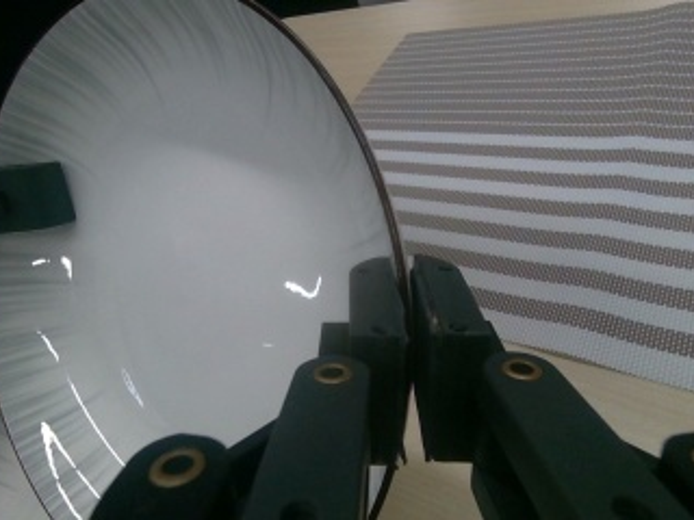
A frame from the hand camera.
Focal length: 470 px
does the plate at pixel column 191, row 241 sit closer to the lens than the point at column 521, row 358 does No
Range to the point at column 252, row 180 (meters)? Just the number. 0.153
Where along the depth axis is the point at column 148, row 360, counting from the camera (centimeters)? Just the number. 18.3
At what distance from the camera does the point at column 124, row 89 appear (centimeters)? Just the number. 16.2
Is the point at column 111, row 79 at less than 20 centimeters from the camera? Yes
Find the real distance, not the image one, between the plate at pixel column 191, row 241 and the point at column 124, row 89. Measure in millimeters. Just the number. 56
